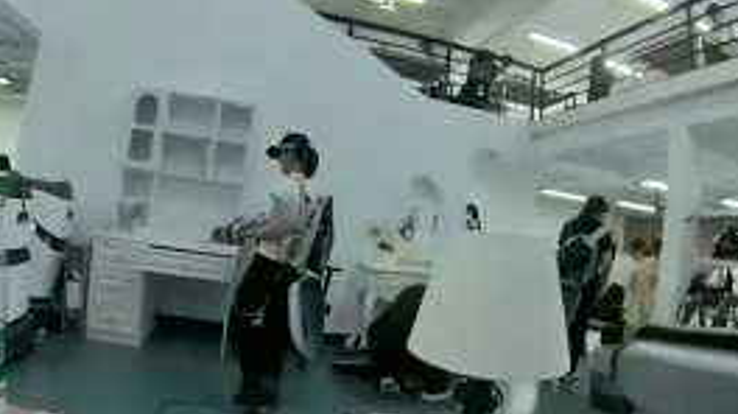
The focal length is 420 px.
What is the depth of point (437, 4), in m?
8.06
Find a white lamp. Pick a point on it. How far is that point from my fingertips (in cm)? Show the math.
Where the fingertips would meet: pixel (369, 401), depth ≈ 11.0 cm
White lamp: pixel (496, 317), depth ≈ 46.5 cm
Forward = object depth − fingertip depth = 46.5 − 11.0 = 35.5 cm
Right of the fingertips ≈ 17.3 cm
Down from the fingertips ≈ 7.6 cm
Total distance = √(forward² + right² + down²) = √(35.5² + 17.3² + 7.6²) = 40.2 cm
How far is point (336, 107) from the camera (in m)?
3.54
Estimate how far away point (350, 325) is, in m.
3.50
